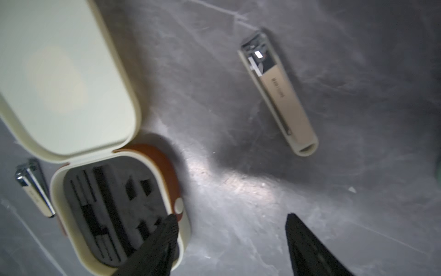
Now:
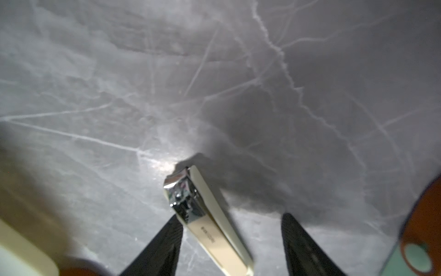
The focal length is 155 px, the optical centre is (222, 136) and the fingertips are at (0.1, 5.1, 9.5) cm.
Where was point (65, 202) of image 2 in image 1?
[155, 66]
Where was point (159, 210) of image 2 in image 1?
[239, 79]
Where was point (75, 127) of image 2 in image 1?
out of view
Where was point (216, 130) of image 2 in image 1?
out of view
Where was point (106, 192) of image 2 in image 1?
[196, 57]
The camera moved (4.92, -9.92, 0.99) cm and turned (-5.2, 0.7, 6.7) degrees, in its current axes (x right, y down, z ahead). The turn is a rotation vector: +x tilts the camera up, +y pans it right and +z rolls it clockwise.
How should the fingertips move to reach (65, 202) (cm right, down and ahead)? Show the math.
Match in image 1: (155, 66)
Lens distortion: small
Corrected for the turn = (155, 66) rotated by (5.2, -0.7, -6.7) degrees = (141, 57)
Shift in y = 57 − 202 = -145 px
Pixels from centre = 57 − 136 = -79 px
Depth = (focal length × move down − pixels from centre × move ahead) ÷ shift = (155 × (-9.92) − (-79) × 0.99) ÷ (-145) = (-1537.6 − (-78.21)) ÷ (-145) = -1459.39 ÷ (-145) = 10.1 cm
Right of the camera ≈ -10.3 cm
Down from the camera ≈ 4.0 cm
Offset = (right, down, depth) − fingertips = (-10.3, 4.0, 10.1) − (0.1, 5.1, 9.5) = (-10.4, -1.1, 0.6) cm
If I closed now, would that point be between the fingertips? no
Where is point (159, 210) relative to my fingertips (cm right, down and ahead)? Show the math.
Match in image 1: (239, 79)
Lens distortion: small
Corrected for the turn = (239, 79) rotated by (5.2, -0.7, -6.7) degrees = (230, 61)
Shift in y = 61 − 210 = -149 px
Pixels from centre = 61 − 136 = -75 px
Depth = (focal length × move down − pixels from centre × move ahead) ÷ shift = (155 × (-9.92) − (-75) × 0.99) ÷ (-149) = (-1537.6 − (-74.25)) ÷ (-149) = -1463.35 ÷ (-149) = 9.8 cm
Right of the camera ≈ -4.1 cm
Down from the camera ≈ 4.4 cm
Offset = (right, down, depth) − fingertips = (-4.1, 4.4, 9.8) − (0.1, 5.1, 9.5) = (-4.2, -0.7, 0.3) cm
If I closed now, would that point be between the fingertips? maybe
